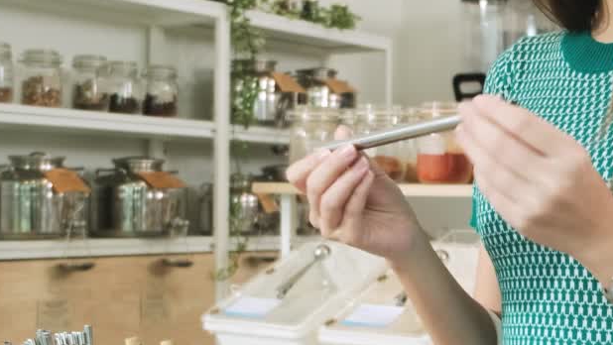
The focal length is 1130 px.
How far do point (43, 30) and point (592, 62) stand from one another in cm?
304

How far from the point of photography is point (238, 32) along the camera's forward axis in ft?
13.4

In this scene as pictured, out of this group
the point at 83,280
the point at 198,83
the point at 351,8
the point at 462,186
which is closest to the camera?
the point at 462,186

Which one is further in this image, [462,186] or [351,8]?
[351,8]

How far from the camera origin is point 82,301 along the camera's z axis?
11.3 feet

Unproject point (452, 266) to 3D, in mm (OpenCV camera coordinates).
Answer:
(318, 204, 2453)

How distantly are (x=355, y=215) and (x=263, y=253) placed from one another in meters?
3.12

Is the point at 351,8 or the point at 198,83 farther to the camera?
the point at 351,8

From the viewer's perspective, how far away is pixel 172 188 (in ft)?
12.3

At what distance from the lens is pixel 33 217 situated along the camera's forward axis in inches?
133

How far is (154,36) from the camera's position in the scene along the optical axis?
4178 mm

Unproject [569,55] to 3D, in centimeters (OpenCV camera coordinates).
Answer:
(25, -11, 106)

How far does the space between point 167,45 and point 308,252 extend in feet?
5.60

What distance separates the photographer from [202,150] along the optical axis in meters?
4.35

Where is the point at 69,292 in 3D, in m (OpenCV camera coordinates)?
(-0.68, 0.35, 3.39)

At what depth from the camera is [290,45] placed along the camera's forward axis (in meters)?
4.68

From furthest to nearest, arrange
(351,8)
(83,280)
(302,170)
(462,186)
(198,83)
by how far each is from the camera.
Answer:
(351,8) > (198,83) > (83,280) > (462,186) > (302,170)

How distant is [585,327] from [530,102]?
9.8 inches

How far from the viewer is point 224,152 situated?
3.93 m

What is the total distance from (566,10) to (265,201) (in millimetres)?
2746

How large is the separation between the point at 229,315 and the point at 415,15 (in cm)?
306

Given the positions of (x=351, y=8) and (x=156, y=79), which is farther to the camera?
(x=351, y=8)

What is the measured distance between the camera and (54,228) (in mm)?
3410
